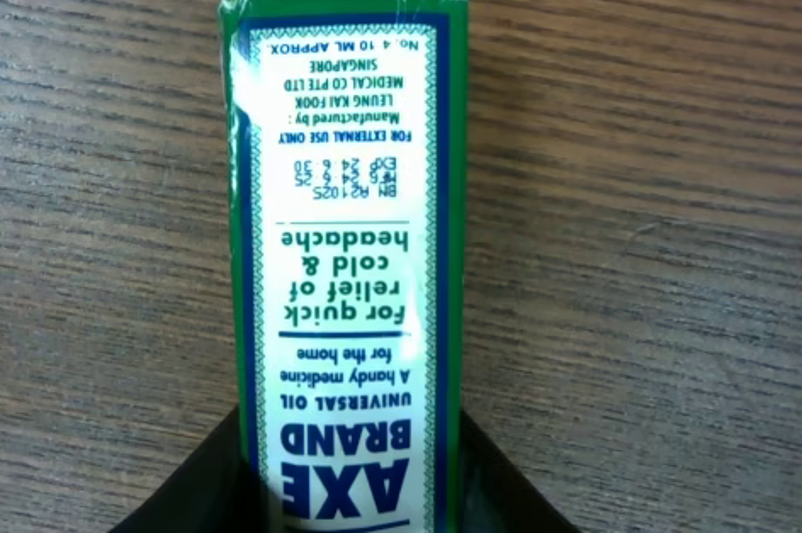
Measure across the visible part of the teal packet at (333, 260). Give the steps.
Real span ≈ 2.9 cm
Opposite edges: (233, 260), (463, 260)
Span in pixels = 463 - 233 = 230 px
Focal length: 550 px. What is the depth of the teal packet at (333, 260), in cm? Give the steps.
Distance = focal length * real span / span in pixels = 550 * 2.9 / 230 = 6.9 cm
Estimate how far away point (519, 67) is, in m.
0.097
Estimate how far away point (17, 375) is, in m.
0.099
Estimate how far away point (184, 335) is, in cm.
9.8
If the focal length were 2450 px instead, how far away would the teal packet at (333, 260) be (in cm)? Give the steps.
Distance = focal length * real span / span in pixels = 2450 * 2.9 / 230 = 30.9 cm
